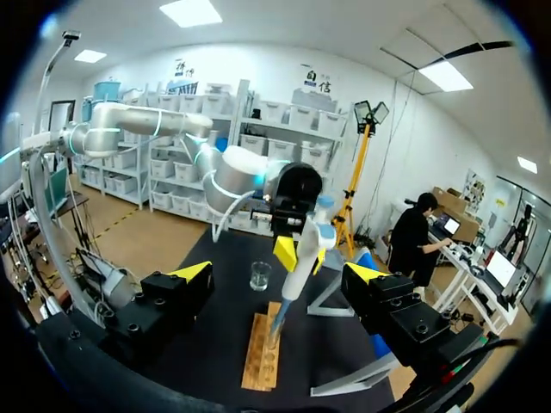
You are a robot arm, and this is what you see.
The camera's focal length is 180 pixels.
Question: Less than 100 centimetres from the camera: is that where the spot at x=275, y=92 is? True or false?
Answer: False.

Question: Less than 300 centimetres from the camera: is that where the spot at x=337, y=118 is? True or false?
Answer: True.

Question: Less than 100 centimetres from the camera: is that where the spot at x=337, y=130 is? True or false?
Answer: False.

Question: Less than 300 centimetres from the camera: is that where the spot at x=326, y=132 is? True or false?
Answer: True.

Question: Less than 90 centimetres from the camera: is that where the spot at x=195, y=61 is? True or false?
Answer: False.

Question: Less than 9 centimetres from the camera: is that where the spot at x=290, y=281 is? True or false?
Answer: False.

